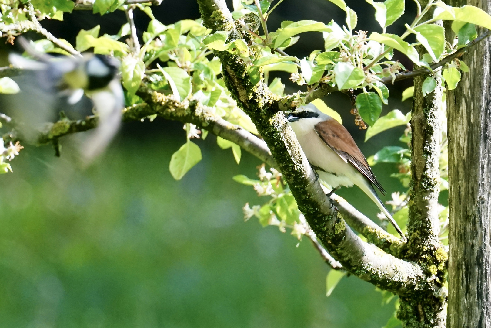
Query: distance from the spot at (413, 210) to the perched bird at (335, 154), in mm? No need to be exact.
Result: 162 mm
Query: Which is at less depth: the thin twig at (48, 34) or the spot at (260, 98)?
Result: the spot at (260, 98)
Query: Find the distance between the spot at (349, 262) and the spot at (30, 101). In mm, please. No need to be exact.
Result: 378 mm
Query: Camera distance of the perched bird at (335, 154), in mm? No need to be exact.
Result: 812 mm
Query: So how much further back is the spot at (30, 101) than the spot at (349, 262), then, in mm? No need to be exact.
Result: 121 mm
